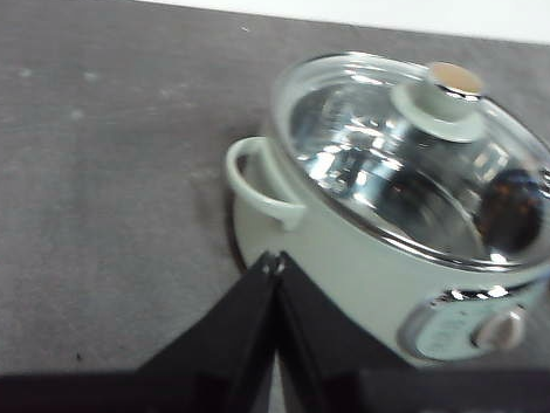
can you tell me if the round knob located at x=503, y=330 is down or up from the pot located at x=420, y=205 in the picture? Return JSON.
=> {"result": "down"}
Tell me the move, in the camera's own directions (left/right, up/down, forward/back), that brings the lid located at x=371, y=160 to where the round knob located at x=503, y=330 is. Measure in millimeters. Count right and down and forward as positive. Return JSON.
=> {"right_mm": 55, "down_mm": 109, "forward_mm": -161}
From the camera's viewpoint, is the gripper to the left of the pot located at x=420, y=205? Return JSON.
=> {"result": true}
